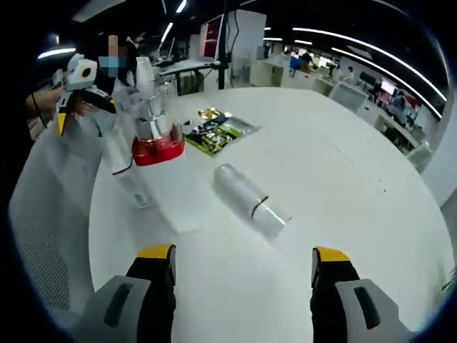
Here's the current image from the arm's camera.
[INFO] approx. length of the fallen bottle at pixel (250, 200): 5 inches
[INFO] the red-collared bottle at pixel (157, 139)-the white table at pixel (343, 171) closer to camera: The red-collared bottle
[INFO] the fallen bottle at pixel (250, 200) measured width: 2 inches
